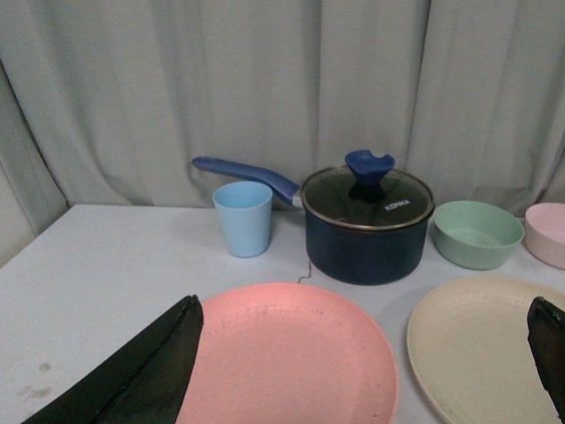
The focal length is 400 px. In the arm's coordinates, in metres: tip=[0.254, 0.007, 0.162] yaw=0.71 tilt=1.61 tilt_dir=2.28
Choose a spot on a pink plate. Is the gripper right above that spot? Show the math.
Pink plate: pixel (286, 369)
Where the gripper would land: below the picture
Error right in the picture ≈ -0.034 m
Error up in the picture ≈ 0.194 m
Picture right, in the arm's axes = (cos(yaw), sin(yaw)) = (cos(0.71), sin(0.71)) = (0.758, 0.652)
Picture up, in the arm's axes = (-sin(yaw), cos(yaw)) = (-0.652, 0.758)
Move = error right × picture right + error up × picture up = -0.034 × (0.758, 0.652) + 0.194 × (-0.652, 0.758) = (-0.152, 0.125) m
Target = tip + move = (0.254, 0.007) + (-0.152, 0.125) = (0.102, 0.132) m
Length of the move = √((-0.152)² + 0.125²) = 0.197 m
Lined up (within 0.02 m)? 0.197 ≥ 0.02, so no
